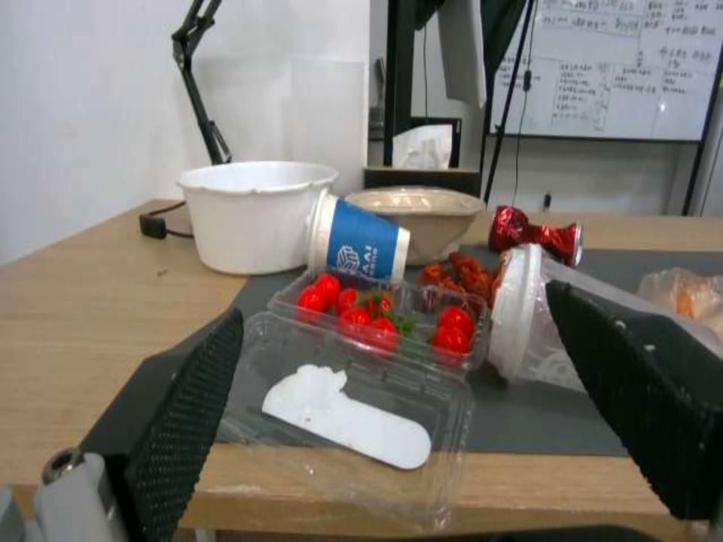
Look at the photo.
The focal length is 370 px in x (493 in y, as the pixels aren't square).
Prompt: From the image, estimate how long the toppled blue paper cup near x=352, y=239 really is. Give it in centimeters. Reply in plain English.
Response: Taking its longest dimension, the toppled blue paper cup near x=352, y=239 measures about 11.7 centimeters.

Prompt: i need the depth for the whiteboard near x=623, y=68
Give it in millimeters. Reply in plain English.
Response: The range from the camera to the whiteboard near x=623, y=68 is 2401 millimeters.

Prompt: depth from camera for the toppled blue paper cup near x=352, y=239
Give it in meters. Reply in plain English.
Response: Seen from the camera, the toppled blue paper cup near x=352, y=239 lies at a depth of 0.429 meters.

